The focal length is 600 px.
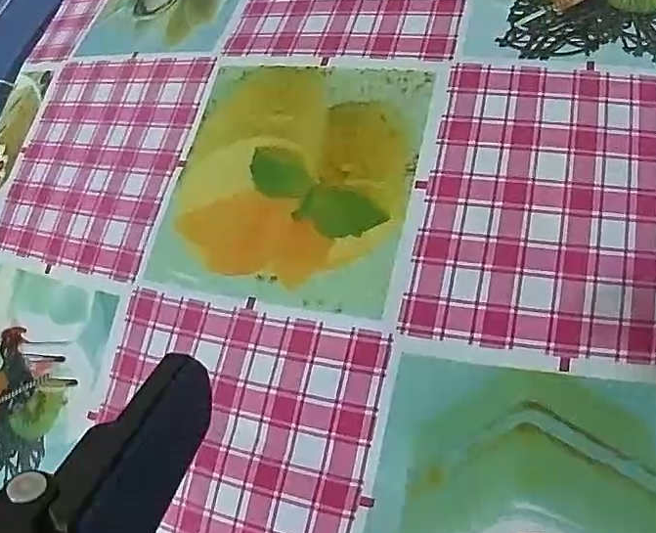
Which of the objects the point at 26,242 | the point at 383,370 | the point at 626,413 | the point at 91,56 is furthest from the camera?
the point at 91,56

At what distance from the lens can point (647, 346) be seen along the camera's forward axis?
184mm

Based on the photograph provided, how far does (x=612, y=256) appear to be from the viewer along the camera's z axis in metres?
0.20

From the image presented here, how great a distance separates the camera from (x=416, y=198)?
0.762 ft

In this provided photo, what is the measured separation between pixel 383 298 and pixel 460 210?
0.04 metres

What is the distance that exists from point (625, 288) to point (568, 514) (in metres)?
0.08

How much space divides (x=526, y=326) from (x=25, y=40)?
378 millimetres

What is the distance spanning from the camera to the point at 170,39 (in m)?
0.31

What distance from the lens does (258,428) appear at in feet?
0.71

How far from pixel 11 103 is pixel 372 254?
0.898 ft

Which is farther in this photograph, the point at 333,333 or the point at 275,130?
the point at 275,130

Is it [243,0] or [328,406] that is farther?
[243,0]

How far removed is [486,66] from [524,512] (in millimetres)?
180

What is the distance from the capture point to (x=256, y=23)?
0.29 metres

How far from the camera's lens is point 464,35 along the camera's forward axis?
252 mm

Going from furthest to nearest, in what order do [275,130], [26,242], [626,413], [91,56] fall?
[91,56] → [26,242] → [275,130] → [626,413]

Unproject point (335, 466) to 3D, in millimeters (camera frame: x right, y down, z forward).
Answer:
(1, 70, 203)

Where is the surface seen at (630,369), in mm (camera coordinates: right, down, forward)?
(100, 37, 184)

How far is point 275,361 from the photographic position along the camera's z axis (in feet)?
0.74

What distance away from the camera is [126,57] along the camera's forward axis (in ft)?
1.04

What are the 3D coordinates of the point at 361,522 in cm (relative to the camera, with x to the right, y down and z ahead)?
(0.8, 8.7, 19.2)

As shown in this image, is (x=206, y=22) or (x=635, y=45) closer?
(x=635, y=45)

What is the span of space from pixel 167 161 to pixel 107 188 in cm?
3.7
